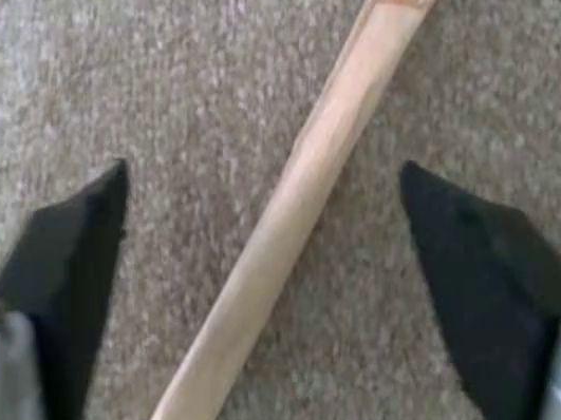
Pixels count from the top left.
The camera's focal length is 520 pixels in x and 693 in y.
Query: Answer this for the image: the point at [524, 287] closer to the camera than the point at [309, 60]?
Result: yes
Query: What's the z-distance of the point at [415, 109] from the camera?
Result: 14cm
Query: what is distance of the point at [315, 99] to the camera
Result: 14cm
